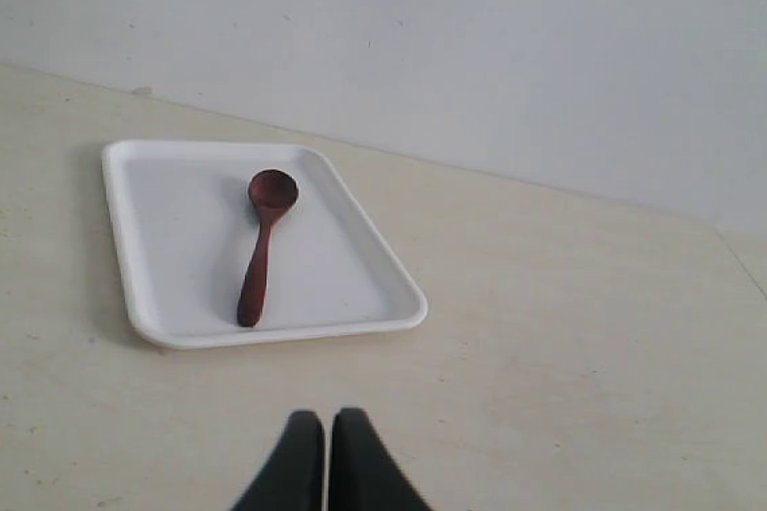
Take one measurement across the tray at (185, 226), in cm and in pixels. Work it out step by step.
True size ≈ 19.5 cm
Edges: (117, 248), (373, 226)
Size in pixels = √((373 − 117)² + (248 − 226)²) = 257 px
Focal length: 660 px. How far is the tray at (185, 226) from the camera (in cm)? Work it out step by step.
Distance = focal length × true size ÷ size in pixels = 660 × 19.5 ÷ 257 = 50.1 cm
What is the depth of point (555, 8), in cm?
56.9
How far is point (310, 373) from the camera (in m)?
0.390
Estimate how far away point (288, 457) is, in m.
0.096
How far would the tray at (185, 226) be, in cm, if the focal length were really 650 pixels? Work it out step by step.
Distance = focal length × true size ÷ size in pixels = 650 × 19.5 ÷ 257 = 49.3 cm
